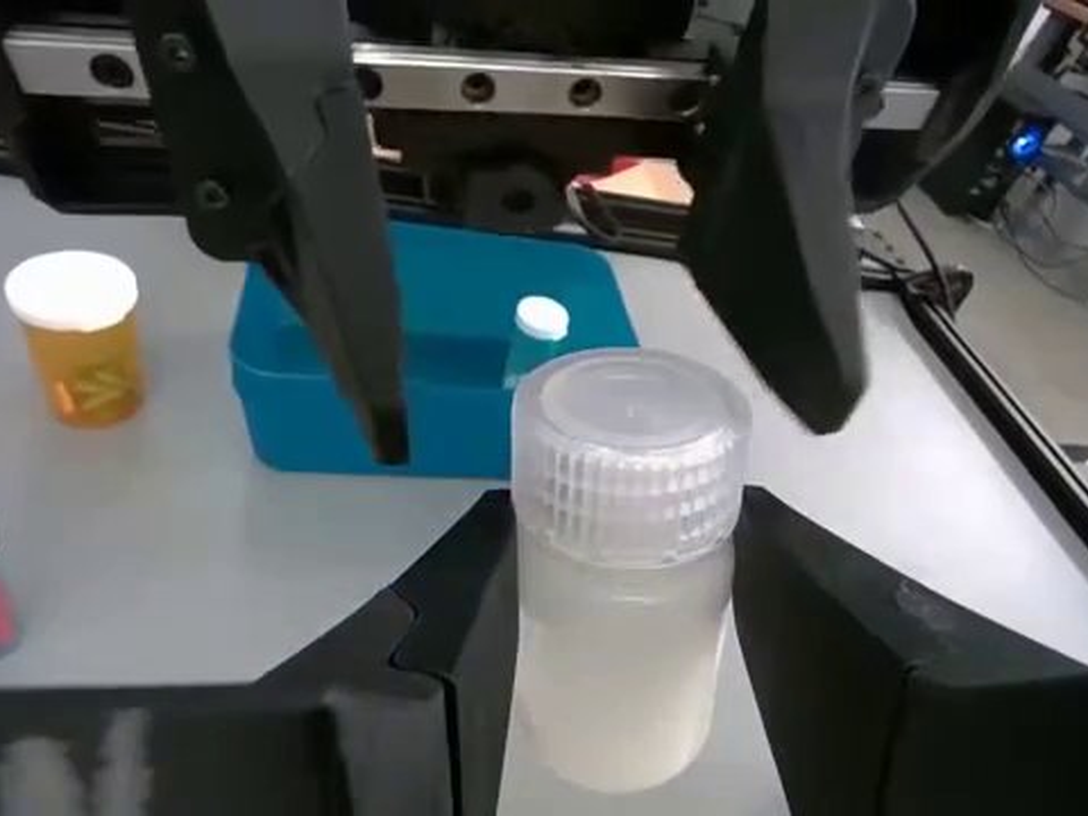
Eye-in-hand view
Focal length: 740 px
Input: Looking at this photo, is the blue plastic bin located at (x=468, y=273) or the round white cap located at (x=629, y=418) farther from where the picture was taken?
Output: The farther one is the blue plastic bin.
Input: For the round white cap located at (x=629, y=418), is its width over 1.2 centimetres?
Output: yep
